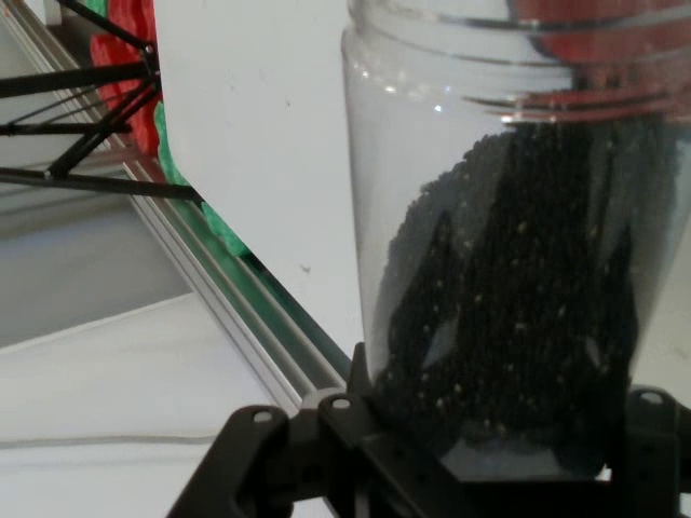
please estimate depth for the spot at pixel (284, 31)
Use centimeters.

about 43.1cm

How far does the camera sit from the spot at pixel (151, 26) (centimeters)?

about 84.5cm

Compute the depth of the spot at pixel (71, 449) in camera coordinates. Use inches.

about 26.2in

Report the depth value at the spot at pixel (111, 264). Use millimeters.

about 918mm

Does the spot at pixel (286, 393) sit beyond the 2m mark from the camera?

no

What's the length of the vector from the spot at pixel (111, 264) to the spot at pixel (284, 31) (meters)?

about 0.587m

